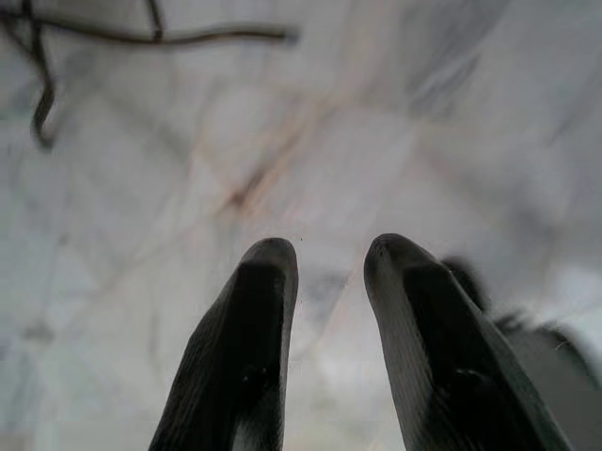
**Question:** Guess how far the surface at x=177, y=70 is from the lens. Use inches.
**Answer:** about 32.1 inches

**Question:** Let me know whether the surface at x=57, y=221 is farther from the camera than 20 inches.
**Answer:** yes

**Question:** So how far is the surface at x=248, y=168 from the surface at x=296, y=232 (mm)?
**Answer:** about 166 millimeters

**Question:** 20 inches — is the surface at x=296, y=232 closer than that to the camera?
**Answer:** no

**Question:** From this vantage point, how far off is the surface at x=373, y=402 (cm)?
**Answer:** about 67.2 centimeters

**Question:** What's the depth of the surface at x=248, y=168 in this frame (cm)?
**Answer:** about 76.3 centimeters

